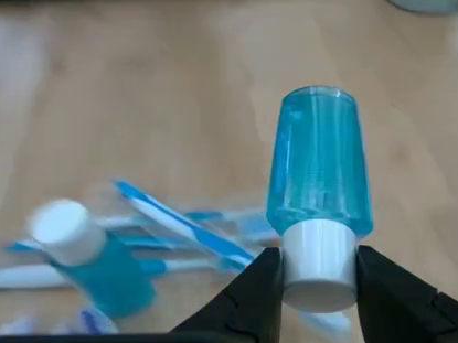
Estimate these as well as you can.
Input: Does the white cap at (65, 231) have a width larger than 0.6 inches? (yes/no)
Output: Yes
